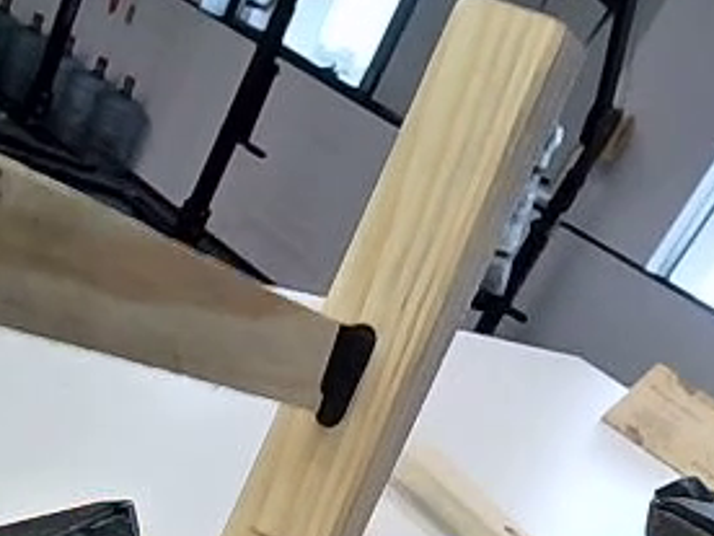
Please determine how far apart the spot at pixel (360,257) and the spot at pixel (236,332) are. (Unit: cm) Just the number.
6.3

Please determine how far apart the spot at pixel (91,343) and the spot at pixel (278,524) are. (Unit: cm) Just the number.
9.3

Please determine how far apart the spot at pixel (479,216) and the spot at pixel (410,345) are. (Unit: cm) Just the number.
3.9

